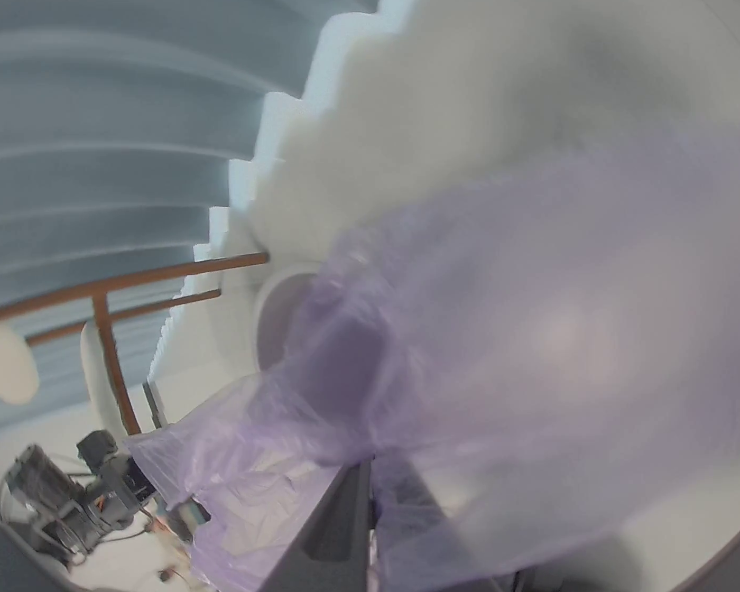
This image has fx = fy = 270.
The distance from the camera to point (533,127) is 277 mm.
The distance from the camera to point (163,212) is 643 mm.
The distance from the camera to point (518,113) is 283 mm.
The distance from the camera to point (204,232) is 781 mm.
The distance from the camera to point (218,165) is 603 mm.
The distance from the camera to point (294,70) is 415 mm.
